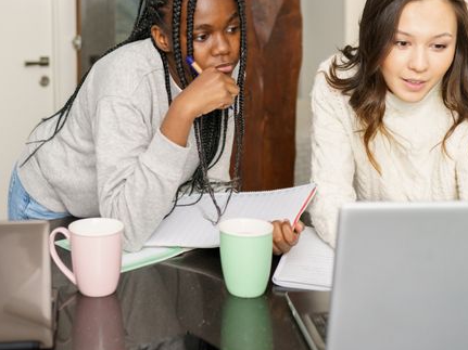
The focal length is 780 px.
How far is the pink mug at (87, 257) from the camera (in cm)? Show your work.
Endpoints: (86, 218), (86, 296)
True size ≈ 10.0 cm
Size in the image = 296 − 218 = 78 px
Distance = focal length × true size / size in the image = 780 × 10.0 / 78 = 100.0 cm
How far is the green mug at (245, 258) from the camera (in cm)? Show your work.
Endpoints: (245, 218), (245, 298)
True size ≈ 10.4 cm
Size in the image = 298 − 218 = 80 px
Distance = focal length × true size / size in the image = 780 × 10.4 / 80 = 101.4 cm
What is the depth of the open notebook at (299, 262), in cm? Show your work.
Endpoints: (307, 226), (307, 290)
True size ≈ 9.1 cm
Size in the image = 290 − 226 = 64 px
Distance = focal length × true size / size in the image = 780 × 9.1 / 64 = 110.9 cm
